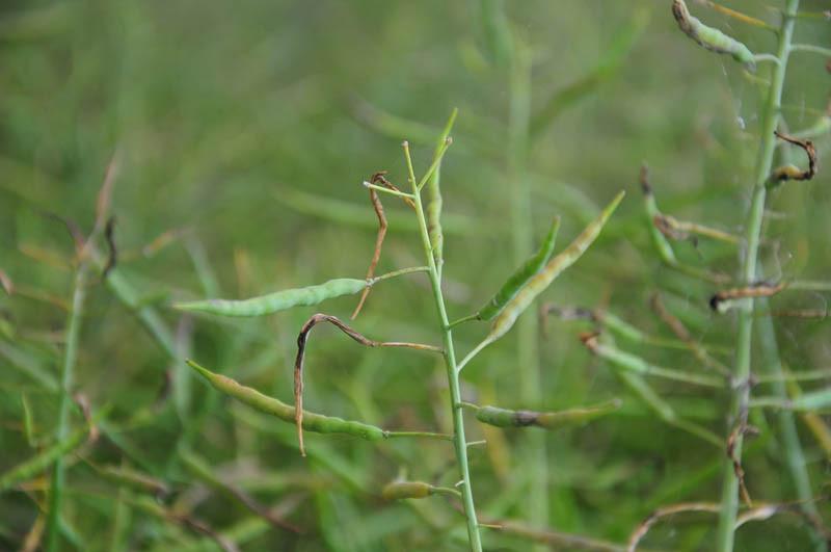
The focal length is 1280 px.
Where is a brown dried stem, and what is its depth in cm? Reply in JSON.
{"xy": [302, 357], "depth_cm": 31.1}
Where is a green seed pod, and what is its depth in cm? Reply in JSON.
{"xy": [288, 410], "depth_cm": 31.7}
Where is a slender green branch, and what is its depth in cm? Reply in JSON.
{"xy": [518, 256], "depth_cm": 55.2}
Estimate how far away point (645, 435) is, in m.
0.54
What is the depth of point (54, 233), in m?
0.76
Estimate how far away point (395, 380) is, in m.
0.62
